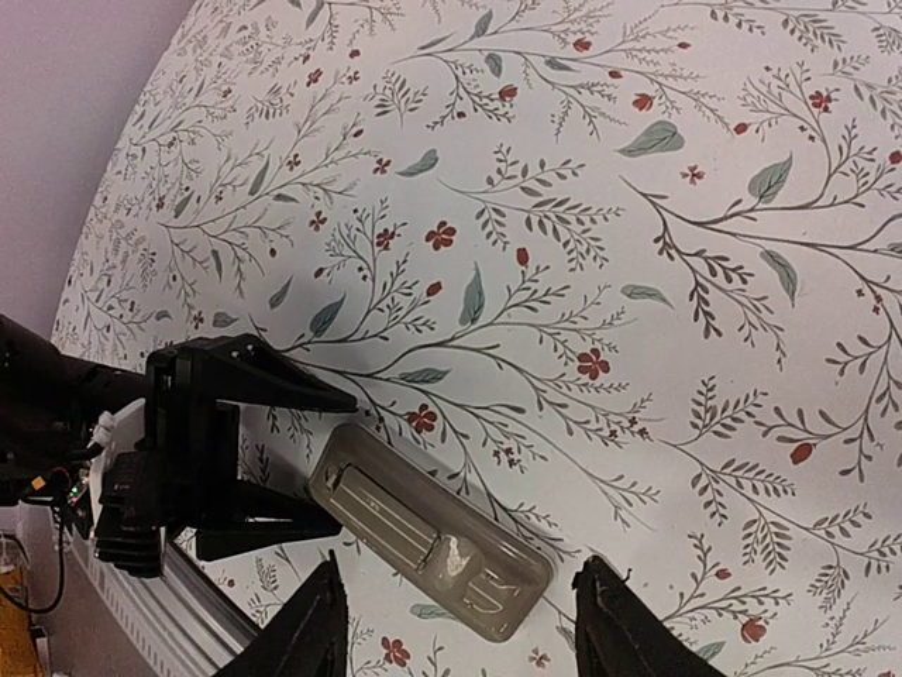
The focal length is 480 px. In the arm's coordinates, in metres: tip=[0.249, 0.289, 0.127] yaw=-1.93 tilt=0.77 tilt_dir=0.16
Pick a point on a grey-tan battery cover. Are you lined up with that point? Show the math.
Grey-tan battery cover: pixel (468, 563)
Where the gripper would land, going straight down: (577, 503)
Offset right in the image ≈ -0.042 m
Offset up in the image ≈ -0.023 m
Image right, in the arm's axes = (cos(yaw), sin(yaw)) = (cos(-1.93), sin(-1.93)) = (-0.352, -0.936)
Image up, in the arm's axes = (-sin(yaw), cos(yaw)) = (0.936, -0.352)
Move = offset right · image right + offset up · image up = -0.042 · (-0.352, -0.936) + (-0.023) · (0.936, -0.352) = (-0.007, 0.047) m
New position = tip + move = (0.249, 0.289) + (-0.007, 0.047) = (0.242, 0.336) m
Length of the move = √((-0.007)² + 0.047²) = 0.048 m
Lined up (within 0.02 m)? 0.048 ≥ 0.02, so no
